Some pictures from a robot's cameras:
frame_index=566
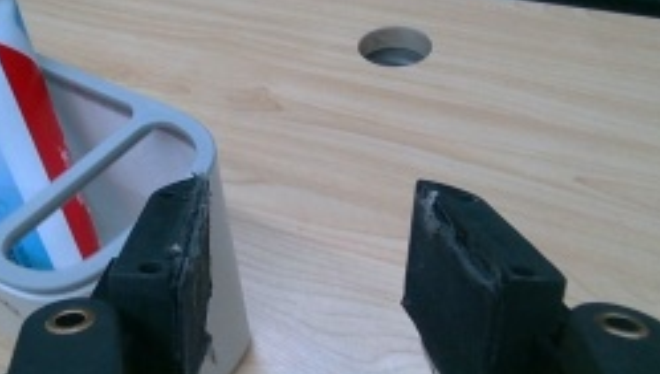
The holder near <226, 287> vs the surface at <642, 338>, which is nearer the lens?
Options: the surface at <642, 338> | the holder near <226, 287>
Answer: the surface at <642, 338>
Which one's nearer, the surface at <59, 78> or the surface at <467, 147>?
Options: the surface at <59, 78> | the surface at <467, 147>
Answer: the surface at <59, 78>
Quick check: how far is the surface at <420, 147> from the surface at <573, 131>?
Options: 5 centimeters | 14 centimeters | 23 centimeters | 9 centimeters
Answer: 9 centimeters
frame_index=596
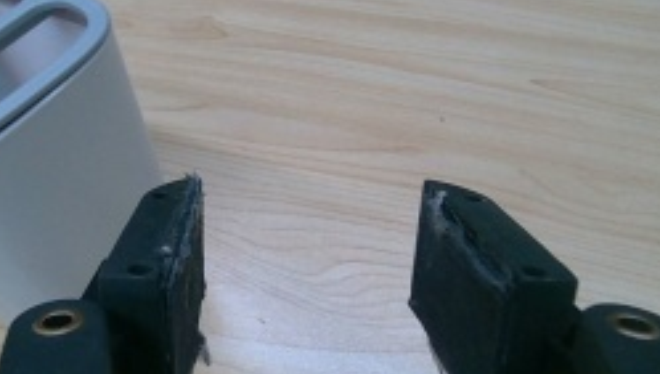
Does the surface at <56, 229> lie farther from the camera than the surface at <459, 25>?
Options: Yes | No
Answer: No
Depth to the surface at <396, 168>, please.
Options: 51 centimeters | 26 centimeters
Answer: 26 centimeters
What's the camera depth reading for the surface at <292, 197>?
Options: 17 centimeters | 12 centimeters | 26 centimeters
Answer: 26 centimeters
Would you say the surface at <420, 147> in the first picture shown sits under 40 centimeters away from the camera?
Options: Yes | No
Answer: Yes
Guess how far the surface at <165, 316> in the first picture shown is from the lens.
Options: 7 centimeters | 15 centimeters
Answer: 7 centimeters
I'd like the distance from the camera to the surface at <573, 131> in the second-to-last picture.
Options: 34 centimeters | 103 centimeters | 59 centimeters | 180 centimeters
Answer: 34 centimeters
